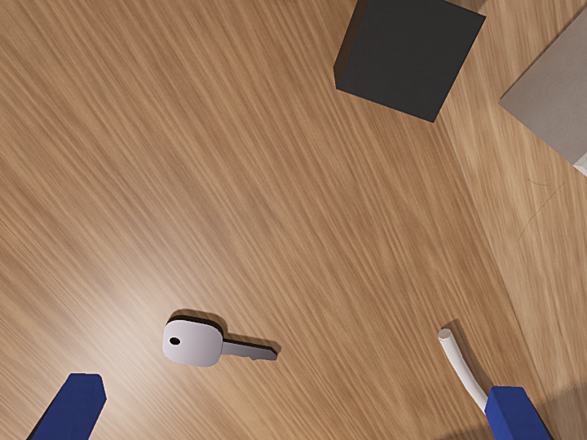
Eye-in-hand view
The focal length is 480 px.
Prompt: Quick one: depth of the cube at (405,53), in millimetres?
Response: About 104 millimetres.

Prompt: Estimate how far from the lens point (260,284) is. Use millimetres.
Response: About 166 millimetres.

Prompt: At what distance from the camera does point (367,72) appear, in millimetres?
Response: About 106 millimetres.

Prompt: Give me the depth of point (211,301). Use millimetres.
Response: About 171 millimetres.

Prompt: Nearer to camera: the key at (205,343), or point (244,202)?
Response: Point (244,202).

Prompt: Could you check if point (468,250) is closer to the camera than 300 millimetres?
Response: Yep.

Prompt: Give me the direct distance from the cube at (405,53) to point (260,284). Use millimetres.
Response: About 93 millimetres.

